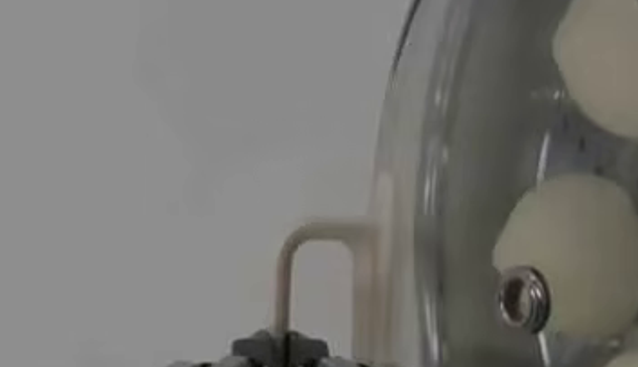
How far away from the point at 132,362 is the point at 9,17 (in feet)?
1.064

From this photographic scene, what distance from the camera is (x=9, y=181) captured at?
0.495 metres

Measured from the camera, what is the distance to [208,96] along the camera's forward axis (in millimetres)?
528

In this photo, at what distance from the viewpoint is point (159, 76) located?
1.713ft

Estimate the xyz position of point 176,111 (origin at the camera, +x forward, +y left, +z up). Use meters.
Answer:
(0.522, 0.128, 0.064)

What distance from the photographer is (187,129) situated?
20.56 inches

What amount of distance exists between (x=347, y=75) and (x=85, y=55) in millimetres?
236

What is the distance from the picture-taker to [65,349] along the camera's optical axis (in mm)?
493

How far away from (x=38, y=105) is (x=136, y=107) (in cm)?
8.7

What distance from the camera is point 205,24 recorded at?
1.747 ft

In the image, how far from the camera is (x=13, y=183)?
1.625 ft

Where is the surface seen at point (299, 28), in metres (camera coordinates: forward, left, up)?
(0.547, 0.020, 0.141)

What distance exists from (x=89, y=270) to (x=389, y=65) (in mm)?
326

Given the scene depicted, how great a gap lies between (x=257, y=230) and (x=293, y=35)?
7.07 inches

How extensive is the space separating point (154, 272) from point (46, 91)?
7.37 inches

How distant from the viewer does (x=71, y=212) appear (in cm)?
50.2

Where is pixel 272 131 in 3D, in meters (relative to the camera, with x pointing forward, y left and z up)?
(0.534, 0.044, 0.047)

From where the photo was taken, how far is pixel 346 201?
1.764ft
